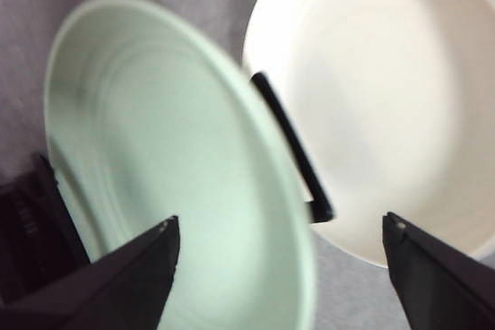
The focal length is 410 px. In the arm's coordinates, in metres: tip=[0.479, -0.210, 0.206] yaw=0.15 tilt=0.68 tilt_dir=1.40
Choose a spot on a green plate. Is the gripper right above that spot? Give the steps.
Green plate: pixel (160, 132)
Going straight down, the gripper lands at: (250, 238)
Offset right in the picture ≈ -0.044 m
Offset up in the picture ≈ 0.056 m
Picture right, in the arm's axes = (cos(yaw), sin(yaw)) = (cos(0.15), sin(0.15)) = (0.989, 0.149)
Picture up, in the arm's axes = (-sin(yaw), cos(yaw)) = (-0.149, 0.989)
Move = offset right · picture right + offset up · picture up = -0.044 · (0.989, 0.149) + 0.056 · (-0.149, 0.989) = (-0.052, 0.049) m
Goal = tip + move = (0.479, -0.210) + (-0.052, 0.049) = (0.427, -0.161) m
Distance to move = √((-0.052)² + 0.049²) = 0.071 m
Lined up (within 0.02 m)? 0.071 ≥ 0.02, so no
